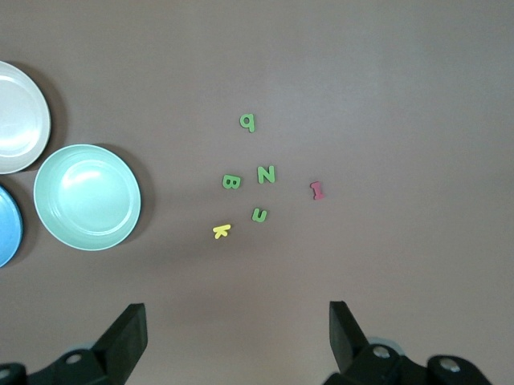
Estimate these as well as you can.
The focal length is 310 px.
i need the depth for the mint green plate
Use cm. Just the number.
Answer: 58.0
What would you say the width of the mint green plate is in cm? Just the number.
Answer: 19.4
